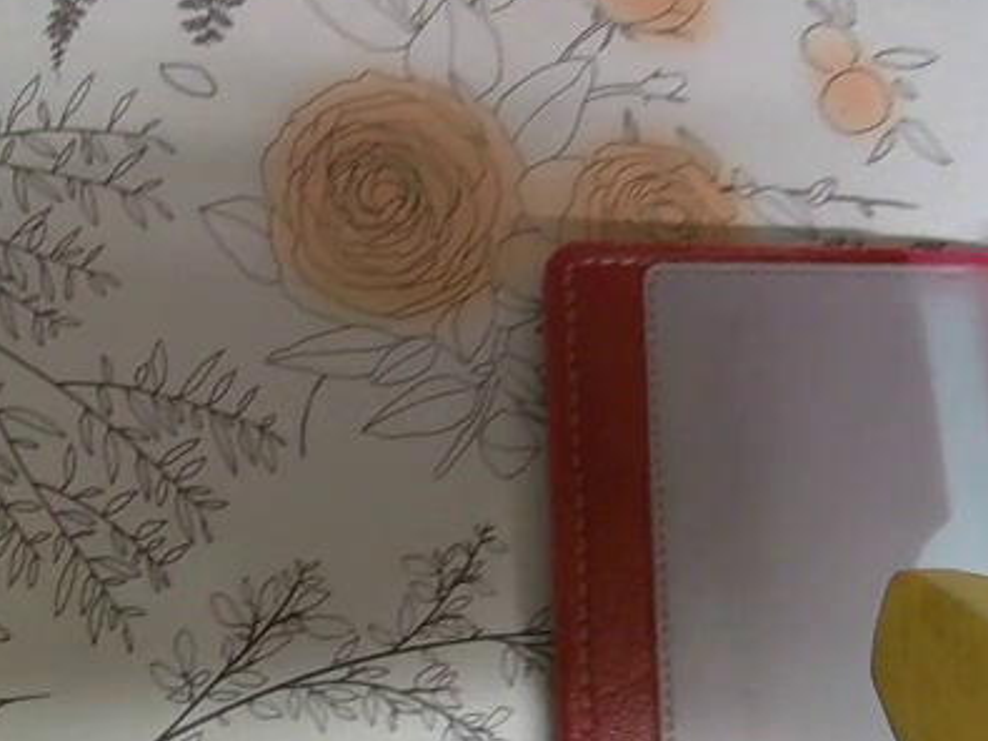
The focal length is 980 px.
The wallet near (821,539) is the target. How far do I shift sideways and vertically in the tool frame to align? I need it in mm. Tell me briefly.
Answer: Go 65 millimetres right and 30 millimetres down.
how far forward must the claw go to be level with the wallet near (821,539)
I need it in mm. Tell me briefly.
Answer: 45 millimetres forward.
